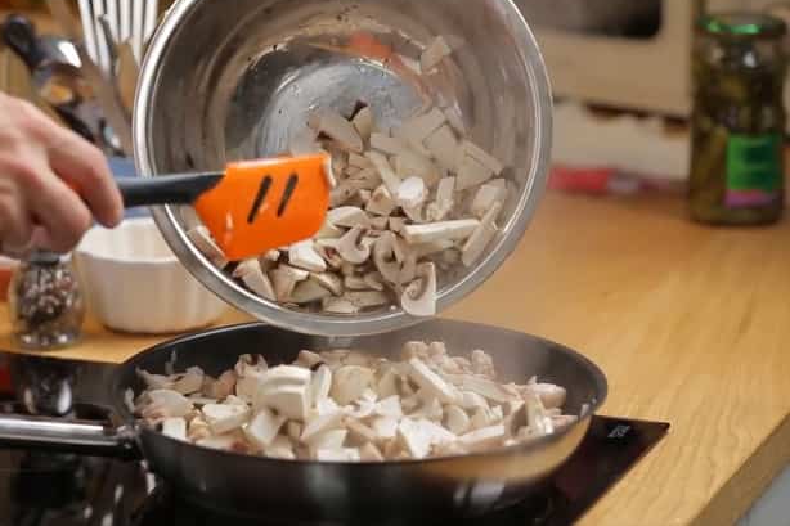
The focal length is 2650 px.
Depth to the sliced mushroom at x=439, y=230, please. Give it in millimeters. Roughly 1591 millimeters from the viewpoint.
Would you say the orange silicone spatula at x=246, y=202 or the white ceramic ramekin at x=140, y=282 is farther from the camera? The white ceramic ramekin, by depth.
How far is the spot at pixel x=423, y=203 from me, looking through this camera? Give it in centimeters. Roughly 161 centimeters from the viewpoint.
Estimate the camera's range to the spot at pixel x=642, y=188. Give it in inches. Depth: 88 inches.
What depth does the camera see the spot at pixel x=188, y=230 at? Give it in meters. Close to 1.59 meters.
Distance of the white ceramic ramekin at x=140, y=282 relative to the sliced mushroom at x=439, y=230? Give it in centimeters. 30 centimeters
